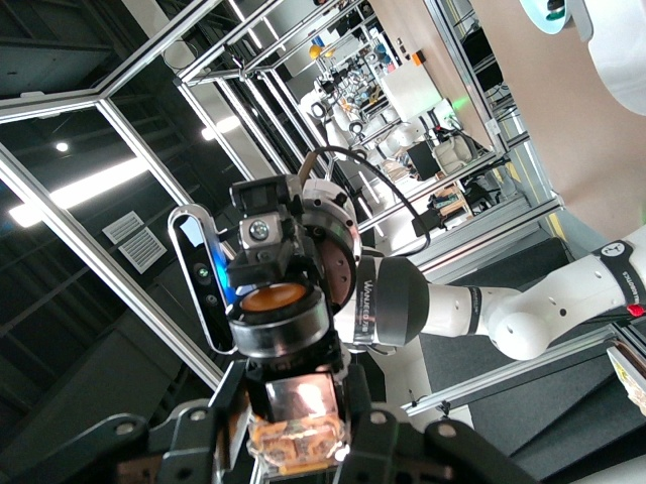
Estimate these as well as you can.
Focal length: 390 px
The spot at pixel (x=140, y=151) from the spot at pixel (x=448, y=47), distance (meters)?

About 1.467m.

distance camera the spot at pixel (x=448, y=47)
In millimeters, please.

Depth: 1856mm.

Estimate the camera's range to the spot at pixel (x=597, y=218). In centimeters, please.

I'd estimate 111.8cm.

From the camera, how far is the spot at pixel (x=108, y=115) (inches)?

Looks like 52.8in.

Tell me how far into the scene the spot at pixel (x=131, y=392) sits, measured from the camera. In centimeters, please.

Estimated at 271.2cm.

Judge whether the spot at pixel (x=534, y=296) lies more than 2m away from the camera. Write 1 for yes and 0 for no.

0

